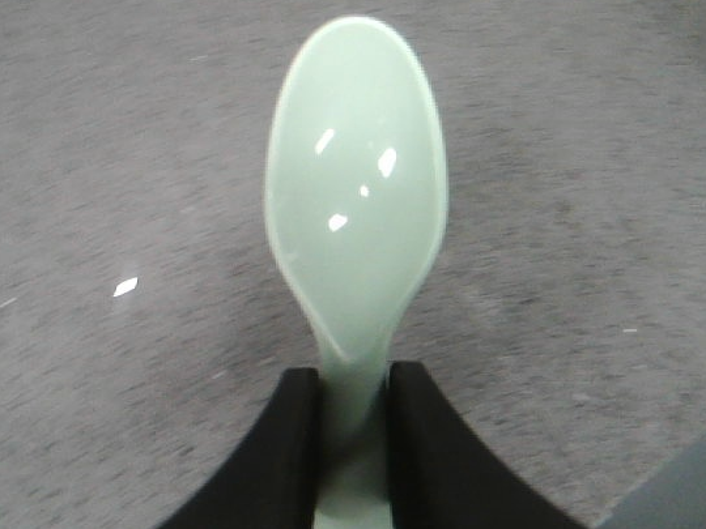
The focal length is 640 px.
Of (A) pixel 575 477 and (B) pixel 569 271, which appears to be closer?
(A) pixel 575 477

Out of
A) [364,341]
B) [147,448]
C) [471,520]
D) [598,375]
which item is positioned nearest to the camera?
[471,520]

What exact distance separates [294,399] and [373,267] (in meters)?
0.033

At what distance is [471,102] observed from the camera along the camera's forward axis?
412mm

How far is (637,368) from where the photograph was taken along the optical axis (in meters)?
0.370

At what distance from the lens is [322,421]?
4.31 inches

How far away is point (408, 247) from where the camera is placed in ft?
0.401

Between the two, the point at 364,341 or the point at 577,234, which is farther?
the point at 577,234

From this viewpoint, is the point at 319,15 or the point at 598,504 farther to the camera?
the point at 319,15

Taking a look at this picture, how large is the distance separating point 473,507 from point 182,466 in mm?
295

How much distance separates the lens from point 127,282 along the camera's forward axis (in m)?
0.368

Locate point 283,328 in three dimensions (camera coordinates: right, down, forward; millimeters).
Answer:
(-39, 36, 365)

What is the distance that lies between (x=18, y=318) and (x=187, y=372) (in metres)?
0.098

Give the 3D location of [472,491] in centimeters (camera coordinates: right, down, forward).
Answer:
(1.4, 2.7, 7.8)

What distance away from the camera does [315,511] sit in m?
0.114

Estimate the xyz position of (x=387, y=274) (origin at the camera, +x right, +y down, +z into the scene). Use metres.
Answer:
(0.007, 0.002, 0.122)

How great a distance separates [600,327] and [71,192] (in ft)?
1.048

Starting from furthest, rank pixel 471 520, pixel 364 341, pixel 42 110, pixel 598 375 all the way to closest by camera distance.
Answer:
pixel 42 110
pixel 598 375
pixel 364 341
pixel 471 520

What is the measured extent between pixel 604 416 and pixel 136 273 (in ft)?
0.897

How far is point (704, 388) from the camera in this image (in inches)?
14.51

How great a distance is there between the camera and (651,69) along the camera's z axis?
1.424ft

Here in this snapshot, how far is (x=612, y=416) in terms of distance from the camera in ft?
1.184

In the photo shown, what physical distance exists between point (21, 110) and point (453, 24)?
0.281 m
